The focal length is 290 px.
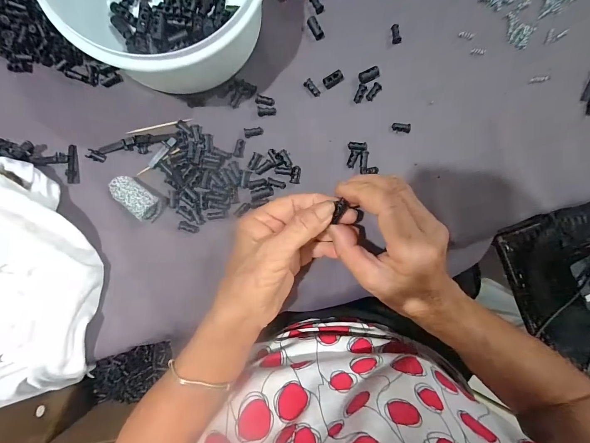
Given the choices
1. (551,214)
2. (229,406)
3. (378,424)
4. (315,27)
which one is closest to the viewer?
(378,424)

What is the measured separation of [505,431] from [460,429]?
0.04m

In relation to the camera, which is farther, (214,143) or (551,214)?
(551,214)

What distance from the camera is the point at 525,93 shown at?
277mm

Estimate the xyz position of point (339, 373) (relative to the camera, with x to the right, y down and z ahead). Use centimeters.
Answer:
(4.1, 14.0, 26.3)

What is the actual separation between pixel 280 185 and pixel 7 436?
73.4 cm

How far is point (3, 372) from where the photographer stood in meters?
0.24

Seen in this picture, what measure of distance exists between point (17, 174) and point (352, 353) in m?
0.34

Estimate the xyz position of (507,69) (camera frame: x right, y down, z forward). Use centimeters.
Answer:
(20.9, -14.9, 28.0)

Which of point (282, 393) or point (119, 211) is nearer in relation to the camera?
point (282, 393)

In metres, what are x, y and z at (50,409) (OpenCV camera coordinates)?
(-0.529, 0.405, 0.617)

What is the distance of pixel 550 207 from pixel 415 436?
0.25 metres

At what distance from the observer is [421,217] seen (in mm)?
195

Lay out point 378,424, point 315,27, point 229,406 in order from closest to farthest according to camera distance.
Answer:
point 378,424, point 229,406, point 315,27

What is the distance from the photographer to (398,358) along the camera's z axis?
0.873 ft

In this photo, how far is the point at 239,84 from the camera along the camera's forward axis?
268 mm

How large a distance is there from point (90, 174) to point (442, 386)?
1.202ft

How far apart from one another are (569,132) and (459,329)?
8.92 inches

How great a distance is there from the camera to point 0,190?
0.23m

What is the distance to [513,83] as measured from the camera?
0.28m

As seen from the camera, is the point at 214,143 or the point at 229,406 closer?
the point at 229,406

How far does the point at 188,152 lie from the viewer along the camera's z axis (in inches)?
10.43

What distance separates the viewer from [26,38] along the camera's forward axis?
25.2 cm
